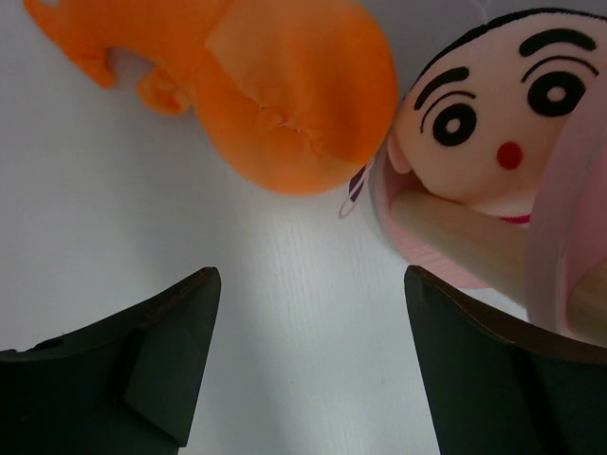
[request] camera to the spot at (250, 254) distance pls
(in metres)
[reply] The spot at (250, 254) sits about 0.295 m away.
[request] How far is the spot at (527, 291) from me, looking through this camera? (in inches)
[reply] 5.2 in, roughly.
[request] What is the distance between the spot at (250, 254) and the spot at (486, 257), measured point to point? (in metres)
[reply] Looks like 0.181 m.
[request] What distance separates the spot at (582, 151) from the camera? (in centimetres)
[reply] It's about 10.8 cm away.
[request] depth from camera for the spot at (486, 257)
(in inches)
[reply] It's 6.5 in away.
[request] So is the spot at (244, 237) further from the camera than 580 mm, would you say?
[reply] no
